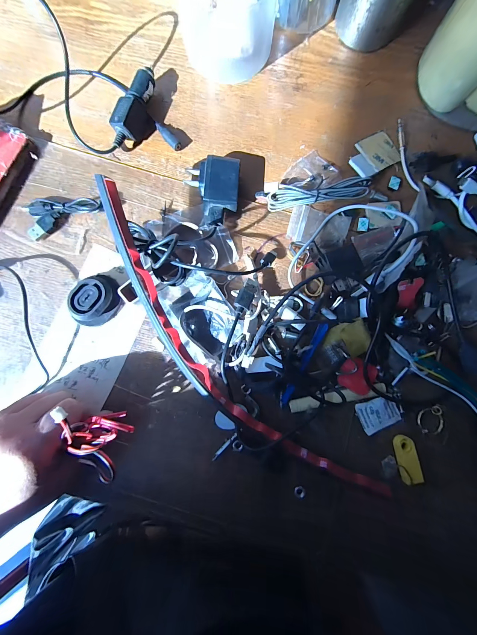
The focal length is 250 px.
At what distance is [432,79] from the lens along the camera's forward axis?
0.255 m

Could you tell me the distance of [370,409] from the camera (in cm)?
24.2

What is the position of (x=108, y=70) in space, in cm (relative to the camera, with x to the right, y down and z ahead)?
(-14.1, -26.9, 27.4)

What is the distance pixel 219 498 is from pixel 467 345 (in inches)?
10.83

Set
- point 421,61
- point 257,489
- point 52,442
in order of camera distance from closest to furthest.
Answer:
1. point 52,442
2. point 257,489
3. point 421,61

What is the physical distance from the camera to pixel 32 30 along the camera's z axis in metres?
0.275

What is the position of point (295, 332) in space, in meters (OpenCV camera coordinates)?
(0.055, 0.014, 0.245)

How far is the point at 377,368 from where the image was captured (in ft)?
0.792

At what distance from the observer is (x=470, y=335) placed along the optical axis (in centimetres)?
24.4

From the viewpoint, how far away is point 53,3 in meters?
0.277

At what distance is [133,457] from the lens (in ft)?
0.770

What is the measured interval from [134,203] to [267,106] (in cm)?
17.6

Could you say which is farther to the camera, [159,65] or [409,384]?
[159,65]

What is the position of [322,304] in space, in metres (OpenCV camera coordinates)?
(0.081, -0.012, 0.245)

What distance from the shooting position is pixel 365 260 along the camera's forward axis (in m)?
0.245

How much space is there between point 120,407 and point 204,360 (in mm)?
90

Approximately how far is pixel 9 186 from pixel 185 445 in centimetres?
31.0

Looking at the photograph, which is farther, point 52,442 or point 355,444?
point 355,444

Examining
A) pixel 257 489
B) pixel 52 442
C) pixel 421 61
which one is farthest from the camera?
pixel 421 61

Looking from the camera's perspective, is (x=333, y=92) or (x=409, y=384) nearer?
(x=409, y=384)

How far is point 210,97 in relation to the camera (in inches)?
10.72

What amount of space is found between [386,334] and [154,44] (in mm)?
394

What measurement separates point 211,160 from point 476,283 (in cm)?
28.5
